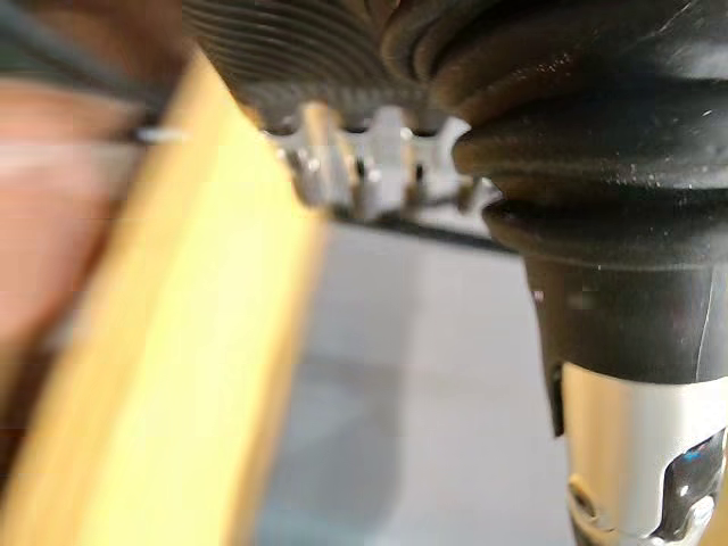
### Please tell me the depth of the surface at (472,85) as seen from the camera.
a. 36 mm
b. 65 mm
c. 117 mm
b

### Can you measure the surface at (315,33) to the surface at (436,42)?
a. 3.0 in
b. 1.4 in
b

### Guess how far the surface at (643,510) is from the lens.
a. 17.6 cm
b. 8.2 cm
b

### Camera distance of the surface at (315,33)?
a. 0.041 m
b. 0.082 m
b

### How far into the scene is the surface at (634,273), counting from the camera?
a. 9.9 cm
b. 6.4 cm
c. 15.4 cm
b

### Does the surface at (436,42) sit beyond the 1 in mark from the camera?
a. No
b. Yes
b

